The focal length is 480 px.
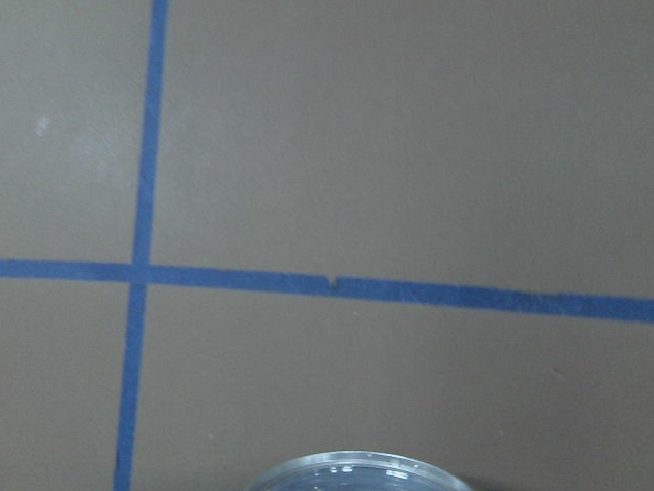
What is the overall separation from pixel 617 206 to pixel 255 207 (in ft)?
0.548

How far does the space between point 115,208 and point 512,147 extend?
0.204 m

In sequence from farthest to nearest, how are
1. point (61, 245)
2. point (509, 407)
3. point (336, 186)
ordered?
point (61, 245)
point (336, 186)
point (509, 407)

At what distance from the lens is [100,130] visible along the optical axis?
26.4cm

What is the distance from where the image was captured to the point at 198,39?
258mm

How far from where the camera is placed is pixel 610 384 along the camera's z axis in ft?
0.668

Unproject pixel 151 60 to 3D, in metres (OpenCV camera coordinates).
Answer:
(-0.096, -0.101, 0.262)

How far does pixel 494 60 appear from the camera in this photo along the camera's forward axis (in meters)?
0.227

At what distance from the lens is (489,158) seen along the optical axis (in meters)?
0.223

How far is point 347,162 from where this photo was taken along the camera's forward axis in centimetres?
23.6

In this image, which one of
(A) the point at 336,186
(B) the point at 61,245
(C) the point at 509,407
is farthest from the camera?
(B) the point at 61,245

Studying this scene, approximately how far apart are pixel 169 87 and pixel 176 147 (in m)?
0.034

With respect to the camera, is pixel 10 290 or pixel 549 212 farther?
pixel 10 290

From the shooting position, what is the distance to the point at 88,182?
0.263 meters

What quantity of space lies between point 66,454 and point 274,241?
0.157 m

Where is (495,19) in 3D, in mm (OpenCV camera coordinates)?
(80, -108, 228)

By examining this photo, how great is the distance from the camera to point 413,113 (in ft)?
0.761

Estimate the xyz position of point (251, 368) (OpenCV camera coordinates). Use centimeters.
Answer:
(-3.7, 6.0, 23.5)

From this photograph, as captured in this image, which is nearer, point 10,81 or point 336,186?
point 336,186

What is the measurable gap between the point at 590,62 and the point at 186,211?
20.7 centimetres

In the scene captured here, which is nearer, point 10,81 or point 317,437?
point 317,437

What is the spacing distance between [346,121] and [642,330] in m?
0.162

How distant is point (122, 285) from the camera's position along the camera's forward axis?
0.253m
